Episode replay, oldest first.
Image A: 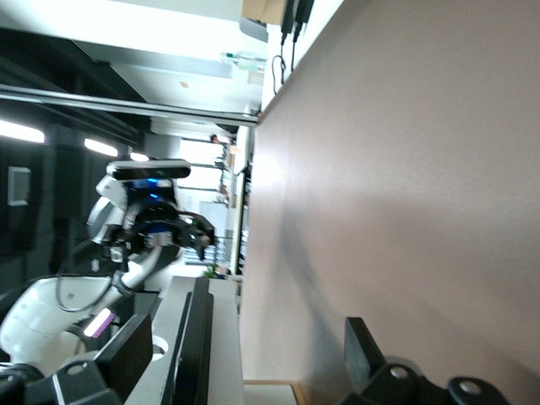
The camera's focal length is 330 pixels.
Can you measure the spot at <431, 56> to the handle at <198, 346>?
About 24.7 centimeters
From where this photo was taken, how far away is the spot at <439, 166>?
About 20.2 centimeters
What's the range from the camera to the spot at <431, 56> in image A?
About 21.9 centimeters
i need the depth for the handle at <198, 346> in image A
About 21.0 centimeters
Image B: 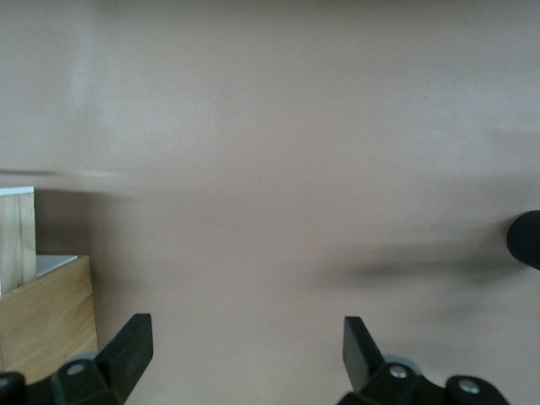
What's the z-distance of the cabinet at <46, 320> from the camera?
About 50.2 centimeters
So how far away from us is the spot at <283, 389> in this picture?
About 62.7 centimeters
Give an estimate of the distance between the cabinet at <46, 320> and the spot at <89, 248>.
About 14.1 centimeters
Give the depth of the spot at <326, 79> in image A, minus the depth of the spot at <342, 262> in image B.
-12.8 centimeters
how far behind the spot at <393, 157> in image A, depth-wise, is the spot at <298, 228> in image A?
About 29.3 centimeters
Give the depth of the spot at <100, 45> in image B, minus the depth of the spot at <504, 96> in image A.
39.0 centimeters
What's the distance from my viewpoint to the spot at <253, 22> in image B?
About 52.9 centimeters
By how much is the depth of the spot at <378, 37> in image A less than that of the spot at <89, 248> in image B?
30.1 centimeters
